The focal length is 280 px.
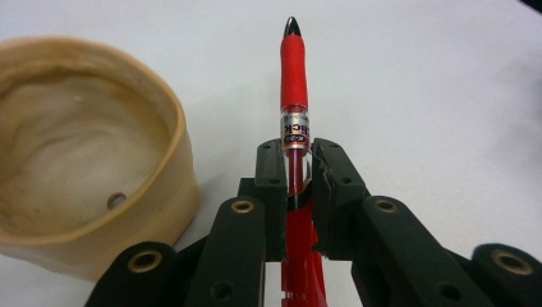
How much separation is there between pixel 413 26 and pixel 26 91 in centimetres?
31.7

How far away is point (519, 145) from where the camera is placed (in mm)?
220

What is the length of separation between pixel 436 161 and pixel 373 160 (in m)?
0.05

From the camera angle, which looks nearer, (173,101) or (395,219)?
(395,219)

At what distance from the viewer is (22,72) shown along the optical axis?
0.10 m

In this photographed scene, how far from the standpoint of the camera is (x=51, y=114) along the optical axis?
0.12 meters

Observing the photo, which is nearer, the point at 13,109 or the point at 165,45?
the point at 13,109

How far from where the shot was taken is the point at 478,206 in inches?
7.25

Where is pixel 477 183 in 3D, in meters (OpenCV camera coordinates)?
(0.145, 0.021, 0.194)

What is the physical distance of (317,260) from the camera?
82mm

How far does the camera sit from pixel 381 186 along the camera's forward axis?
18.0 cm

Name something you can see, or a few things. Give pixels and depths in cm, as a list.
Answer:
- tan cup (96, 159): 15.0 cm
- red pen (294, 70): 10.5 cm

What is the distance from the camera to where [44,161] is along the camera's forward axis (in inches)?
5.29

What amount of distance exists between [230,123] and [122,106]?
73 mm

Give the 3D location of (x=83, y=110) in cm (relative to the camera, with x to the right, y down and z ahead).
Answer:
(-8.8, -2.0, 13.0)

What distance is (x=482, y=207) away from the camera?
184 mm

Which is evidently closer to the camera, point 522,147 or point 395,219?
point 395,219

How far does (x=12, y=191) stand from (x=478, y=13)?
0.44 m
